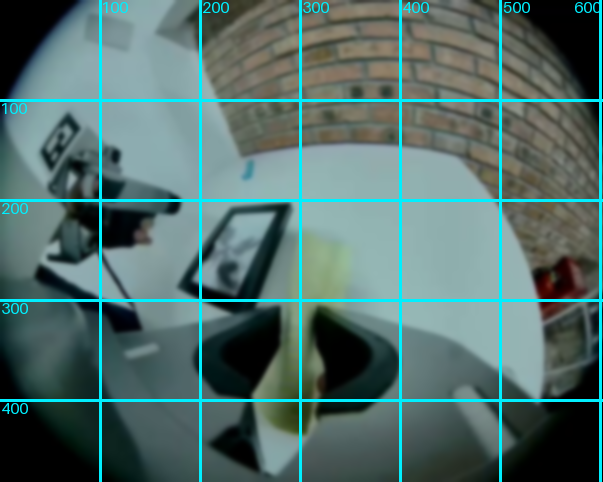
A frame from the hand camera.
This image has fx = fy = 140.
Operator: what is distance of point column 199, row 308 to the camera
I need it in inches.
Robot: 5.0 in
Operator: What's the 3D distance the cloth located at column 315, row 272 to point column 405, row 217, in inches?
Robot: 5.1 in
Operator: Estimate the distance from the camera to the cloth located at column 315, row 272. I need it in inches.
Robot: 4.9 in
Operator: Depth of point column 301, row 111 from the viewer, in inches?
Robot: 13.8 in
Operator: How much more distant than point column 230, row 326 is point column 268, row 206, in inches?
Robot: 5.5 in
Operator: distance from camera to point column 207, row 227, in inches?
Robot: 9.0 in
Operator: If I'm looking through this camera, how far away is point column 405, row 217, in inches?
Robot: 5.9 in
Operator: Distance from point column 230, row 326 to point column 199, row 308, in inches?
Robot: 4.1 in
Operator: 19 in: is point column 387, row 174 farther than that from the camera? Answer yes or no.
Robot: no
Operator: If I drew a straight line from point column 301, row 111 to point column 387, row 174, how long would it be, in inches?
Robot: 13.6 in
